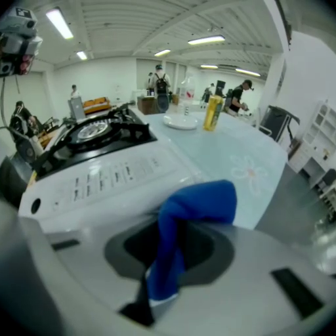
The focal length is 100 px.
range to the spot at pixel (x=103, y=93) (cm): 364
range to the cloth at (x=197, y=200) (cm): 8
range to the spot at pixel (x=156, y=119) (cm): 43
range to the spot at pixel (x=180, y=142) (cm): 30
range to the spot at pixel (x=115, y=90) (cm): 385
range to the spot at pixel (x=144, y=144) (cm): 14
